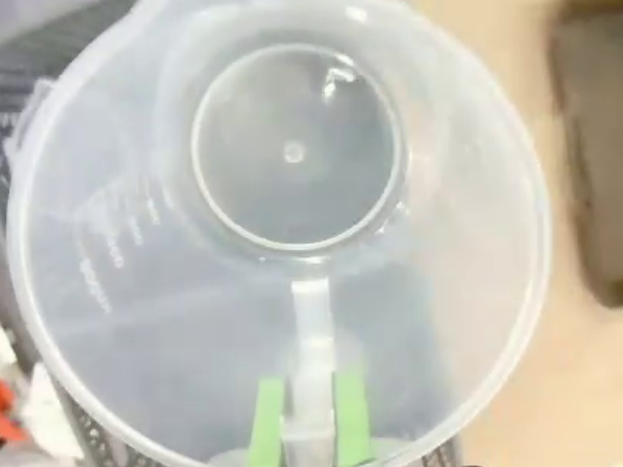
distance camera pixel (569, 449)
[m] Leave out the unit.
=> 0.553
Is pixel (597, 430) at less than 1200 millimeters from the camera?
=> yes
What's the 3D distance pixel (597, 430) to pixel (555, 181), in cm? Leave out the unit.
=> 28.3
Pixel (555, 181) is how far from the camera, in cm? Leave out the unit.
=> 48.6
